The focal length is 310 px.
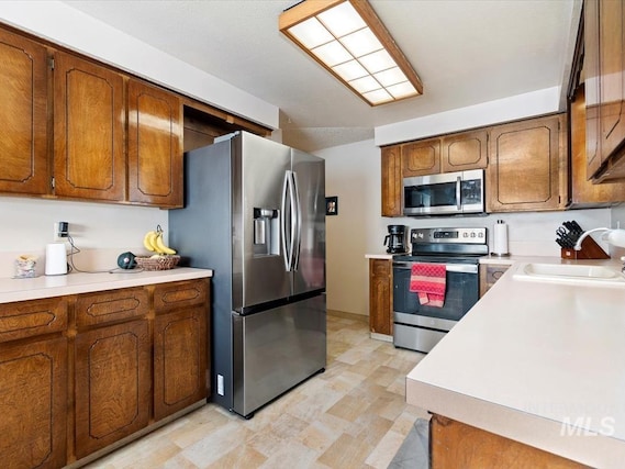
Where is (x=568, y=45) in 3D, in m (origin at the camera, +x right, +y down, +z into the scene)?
(1.52, -1.12, 1.88)

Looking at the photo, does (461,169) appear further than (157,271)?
Yes

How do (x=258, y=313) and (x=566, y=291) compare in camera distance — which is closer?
(x=566, y=291)

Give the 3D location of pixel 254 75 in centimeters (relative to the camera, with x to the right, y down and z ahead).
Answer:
(-47, -128, 251)

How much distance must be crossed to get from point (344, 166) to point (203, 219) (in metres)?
2.81

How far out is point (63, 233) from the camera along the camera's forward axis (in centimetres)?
192

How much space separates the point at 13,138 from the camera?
5.19 ft

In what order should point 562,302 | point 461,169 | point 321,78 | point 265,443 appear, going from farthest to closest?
point 461,169 > point 321,78 > point 265,443 > point 562,302

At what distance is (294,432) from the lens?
187 centimetres

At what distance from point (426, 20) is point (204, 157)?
1.67 meters

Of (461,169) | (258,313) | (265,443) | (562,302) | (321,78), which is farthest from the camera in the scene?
(461,169)

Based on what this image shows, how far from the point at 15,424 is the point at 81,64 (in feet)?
6.26

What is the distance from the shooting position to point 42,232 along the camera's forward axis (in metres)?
1.90

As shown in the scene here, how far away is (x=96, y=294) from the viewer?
1.59 m

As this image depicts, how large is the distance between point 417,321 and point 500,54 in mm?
2355

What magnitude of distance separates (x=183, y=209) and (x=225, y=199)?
0.52 metres

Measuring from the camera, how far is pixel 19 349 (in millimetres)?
1349

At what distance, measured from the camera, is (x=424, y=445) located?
1738mm

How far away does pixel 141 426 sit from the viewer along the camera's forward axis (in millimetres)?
1775

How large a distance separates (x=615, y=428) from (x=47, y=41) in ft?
8.61

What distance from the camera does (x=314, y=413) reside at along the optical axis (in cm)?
207

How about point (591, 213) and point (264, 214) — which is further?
point (591, 213)

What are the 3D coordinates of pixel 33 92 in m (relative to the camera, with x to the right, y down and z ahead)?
(-1.49, -0.76, 1.65)
